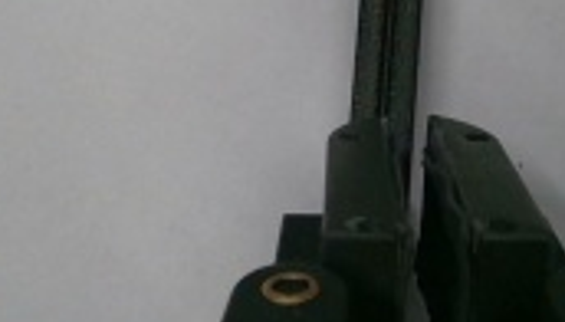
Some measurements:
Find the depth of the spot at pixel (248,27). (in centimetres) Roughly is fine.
13 cm
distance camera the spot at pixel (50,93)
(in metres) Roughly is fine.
0.13 m
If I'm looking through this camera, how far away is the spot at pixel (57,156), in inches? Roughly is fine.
5 in
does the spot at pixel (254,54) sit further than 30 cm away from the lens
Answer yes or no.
no
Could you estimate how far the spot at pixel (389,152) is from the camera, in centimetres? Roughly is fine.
9 cm
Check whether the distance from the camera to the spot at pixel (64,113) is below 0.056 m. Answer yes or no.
no
